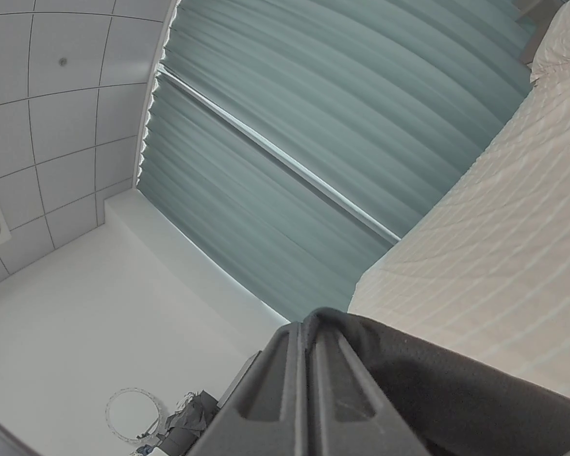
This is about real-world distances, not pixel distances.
What distance separates the spot at pixel (244, 297) from the spot at pixel (292, 46)? Answer: around 2.41 metres
What depth would a depth sensor at the camera report for the spot at pixel (229, 161)? Answer: around 2.12 metres
what is distance of the spot at pixel (277, 259) to the camera Answer: around 2.42 metres
Which object lies further away from the lens, the spot at pixel (346, 267) or the spot at pixel (292, 46)? Answer: the spot at pixel (346, 267)
Quick one: the spot at pixel (151, 78) nearer the lens than the spot at pixel (244, 297)? Return a boolean. Answer: true
depth of the spot at pixel (373, 299) Answer: around 1.21 metres
